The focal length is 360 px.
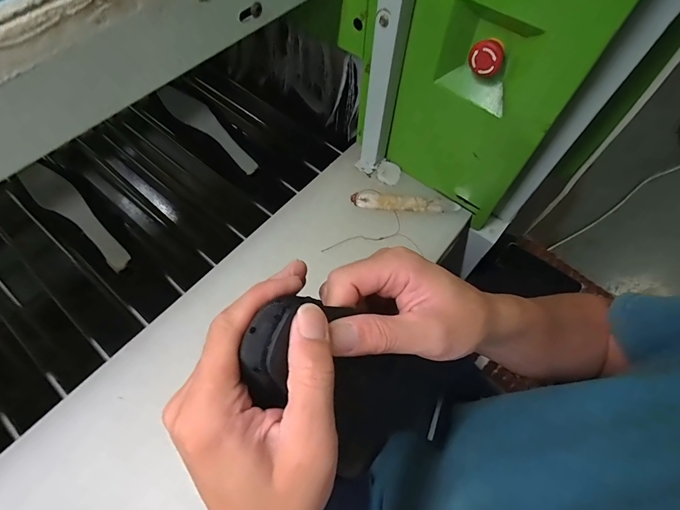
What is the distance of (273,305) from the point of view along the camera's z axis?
191 mm

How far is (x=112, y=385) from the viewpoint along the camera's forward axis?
43.0cm

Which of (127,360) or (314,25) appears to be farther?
(314,25)

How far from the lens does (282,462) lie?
0.166 meters

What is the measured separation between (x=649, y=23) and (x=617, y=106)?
13.2cm

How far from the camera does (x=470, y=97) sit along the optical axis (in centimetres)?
42.9

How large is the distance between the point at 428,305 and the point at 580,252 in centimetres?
187.9

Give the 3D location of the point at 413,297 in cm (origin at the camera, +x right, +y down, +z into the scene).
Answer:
(4.8, 2.8, 23.3)

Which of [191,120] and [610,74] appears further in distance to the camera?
[191,120]

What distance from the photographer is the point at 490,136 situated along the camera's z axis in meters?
0.442

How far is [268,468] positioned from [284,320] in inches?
2.70

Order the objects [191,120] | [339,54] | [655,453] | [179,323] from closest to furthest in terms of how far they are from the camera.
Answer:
[655,453]
[179,323]
[339,54]
[191,120]

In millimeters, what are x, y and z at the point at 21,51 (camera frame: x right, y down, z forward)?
(-216, -138, 241)

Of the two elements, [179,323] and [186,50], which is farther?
[179,323]

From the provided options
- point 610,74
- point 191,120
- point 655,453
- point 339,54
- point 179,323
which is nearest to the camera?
point 655,453

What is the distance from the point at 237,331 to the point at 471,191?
44.9cm

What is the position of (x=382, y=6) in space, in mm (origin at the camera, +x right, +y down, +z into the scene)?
(47, -276, 395)

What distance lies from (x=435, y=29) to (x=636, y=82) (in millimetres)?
227

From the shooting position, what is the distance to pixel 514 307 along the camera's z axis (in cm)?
27.5

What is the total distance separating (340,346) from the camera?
0.204 metres

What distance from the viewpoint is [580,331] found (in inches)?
13.06

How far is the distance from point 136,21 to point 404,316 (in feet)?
1.014

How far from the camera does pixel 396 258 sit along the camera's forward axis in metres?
0.234
